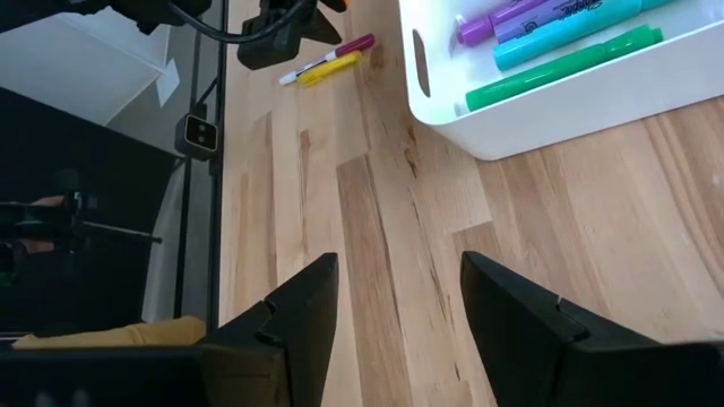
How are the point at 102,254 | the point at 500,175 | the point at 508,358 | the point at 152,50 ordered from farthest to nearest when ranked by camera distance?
the point at 152,50 → the point at 102,254 → the point at 500,175 → the point at 508,358

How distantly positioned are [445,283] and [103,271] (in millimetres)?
2147

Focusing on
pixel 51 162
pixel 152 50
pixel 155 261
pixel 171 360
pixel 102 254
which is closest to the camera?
pixel 171 360

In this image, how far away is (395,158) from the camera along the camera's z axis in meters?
0.33

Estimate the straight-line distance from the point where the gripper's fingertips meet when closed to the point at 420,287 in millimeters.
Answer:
179

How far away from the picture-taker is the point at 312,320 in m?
0.07

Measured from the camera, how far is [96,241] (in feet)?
6.08

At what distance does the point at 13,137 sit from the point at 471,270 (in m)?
2.20

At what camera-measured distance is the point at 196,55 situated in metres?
2.47

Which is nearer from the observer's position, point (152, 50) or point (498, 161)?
point (498, 161)

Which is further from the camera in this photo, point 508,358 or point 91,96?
point 91,96

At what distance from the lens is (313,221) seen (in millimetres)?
360

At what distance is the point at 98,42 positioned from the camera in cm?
240.5

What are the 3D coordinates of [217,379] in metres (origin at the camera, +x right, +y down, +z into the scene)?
(-0.016, 0.019, 0.039)

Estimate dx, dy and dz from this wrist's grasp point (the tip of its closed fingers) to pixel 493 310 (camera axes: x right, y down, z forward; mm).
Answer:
(18, 6, -26)

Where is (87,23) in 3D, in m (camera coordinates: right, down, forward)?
(-1.793, -1.146, 2.315)

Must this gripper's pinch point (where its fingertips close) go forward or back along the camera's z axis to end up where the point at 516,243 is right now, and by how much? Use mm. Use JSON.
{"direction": "forward", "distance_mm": 139}

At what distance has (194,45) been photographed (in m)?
2.53

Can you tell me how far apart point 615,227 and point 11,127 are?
2.21 meters

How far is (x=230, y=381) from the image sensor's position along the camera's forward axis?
0.04 metres

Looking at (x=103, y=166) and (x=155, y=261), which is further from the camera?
(x=155, y=261)

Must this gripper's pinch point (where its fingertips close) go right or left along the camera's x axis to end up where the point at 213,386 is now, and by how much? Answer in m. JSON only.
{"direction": "left", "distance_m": 0.027}

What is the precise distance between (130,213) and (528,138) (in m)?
2.28

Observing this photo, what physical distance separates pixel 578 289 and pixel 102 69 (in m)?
3.24

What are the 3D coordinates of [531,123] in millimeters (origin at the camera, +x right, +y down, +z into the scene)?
(97, -48, 220)

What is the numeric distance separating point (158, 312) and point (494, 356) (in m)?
2.25

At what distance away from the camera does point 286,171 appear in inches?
15.88
